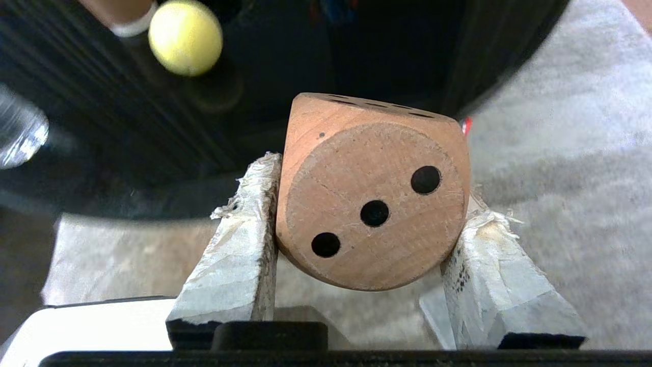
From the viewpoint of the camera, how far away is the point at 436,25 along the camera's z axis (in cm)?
34.1

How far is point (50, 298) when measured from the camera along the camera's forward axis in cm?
71.9

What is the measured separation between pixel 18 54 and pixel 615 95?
1.084 m

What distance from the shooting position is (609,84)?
0.750 metres

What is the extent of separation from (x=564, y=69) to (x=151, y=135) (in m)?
0.900

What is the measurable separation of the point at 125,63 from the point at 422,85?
32.4 centimetres

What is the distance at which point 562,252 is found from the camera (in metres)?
0.620

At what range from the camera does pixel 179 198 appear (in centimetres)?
29.0

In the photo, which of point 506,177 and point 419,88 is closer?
point 419,88

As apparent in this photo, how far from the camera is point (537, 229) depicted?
641 mm

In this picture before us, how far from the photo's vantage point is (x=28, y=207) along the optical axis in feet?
1.003

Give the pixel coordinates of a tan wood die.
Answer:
[375, 193]

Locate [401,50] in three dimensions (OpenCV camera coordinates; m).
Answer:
(0.075, -0.137, 0.331)

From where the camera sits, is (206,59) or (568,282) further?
(568,282)

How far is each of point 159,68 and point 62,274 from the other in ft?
2.135

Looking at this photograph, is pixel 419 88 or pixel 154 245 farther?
pixel 154 245

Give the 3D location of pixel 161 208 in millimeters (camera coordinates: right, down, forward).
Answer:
(-146, 20, 289)

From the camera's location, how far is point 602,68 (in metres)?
0.769
